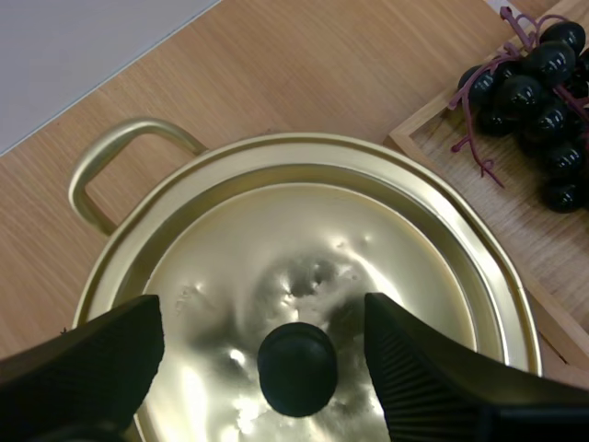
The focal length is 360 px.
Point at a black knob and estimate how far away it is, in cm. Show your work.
Pixel: (297, 367)
Edges: (259, 376), (336, 363)
Apparent span = √((336 - 259)² + (376 - 363)²) = 78 px
Real span ≈ 2.4 cm
Depth = focal length × real span / apparent span = 360 × 2.4 / 78 = 11.1 cm
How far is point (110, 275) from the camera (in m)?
0.14
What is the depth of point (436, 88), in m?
0.23
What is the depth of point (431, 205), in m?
0.14
